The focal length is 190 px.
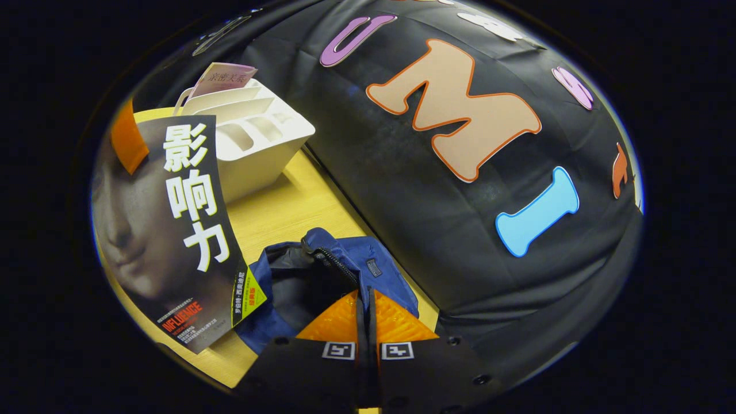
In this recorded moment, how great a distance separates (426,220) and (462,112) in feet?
1.10

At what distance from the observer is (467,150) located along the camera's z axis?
1.199ft

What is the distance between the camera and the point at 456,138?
0.36 m

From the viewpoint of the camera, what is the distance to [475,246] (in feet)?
1.49

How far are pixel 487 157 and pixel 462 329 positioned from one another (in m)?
0.67

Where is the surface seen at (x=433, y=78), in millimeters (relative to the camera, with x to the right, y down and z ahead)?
(148, -349, 298)

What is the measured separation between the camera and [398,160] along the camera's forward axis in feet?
1.50

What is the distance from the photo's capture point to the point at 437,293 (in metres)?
0.58

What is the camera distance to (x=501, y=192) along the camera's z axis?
1.227 ft

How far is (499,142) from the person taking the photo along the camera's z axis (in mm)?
315

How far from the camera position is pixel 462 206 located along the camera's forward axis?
436 millimetres

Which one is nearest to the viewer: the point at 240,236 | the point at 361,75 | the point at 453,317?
the point at 240,236

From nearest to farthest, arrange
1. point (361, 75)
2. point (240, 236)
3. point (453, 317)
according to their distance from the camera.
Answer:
point (240, 236), point (361, 75), point (453, 317)

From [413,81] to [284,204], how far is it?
1.528 ft

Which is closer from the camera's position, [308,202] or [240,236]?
[240,236]

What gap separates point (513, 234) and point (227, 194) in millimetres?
679

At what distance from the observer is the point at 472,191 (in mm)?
409

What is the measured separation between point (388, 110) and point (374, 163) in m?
0.17

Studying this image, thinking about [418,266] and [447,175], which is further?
[418,266]

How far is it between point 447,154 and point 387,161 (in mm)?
158

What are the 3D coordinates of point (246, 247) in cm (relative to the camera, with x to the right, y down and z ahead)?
(-22.6, 7.4, 28.3)

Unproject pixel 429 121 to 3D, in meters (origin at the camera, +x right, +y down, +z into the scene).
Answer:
(0.144, -0.241, 0.369)

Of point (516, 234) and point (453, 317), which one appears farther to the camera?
point (453, 317)
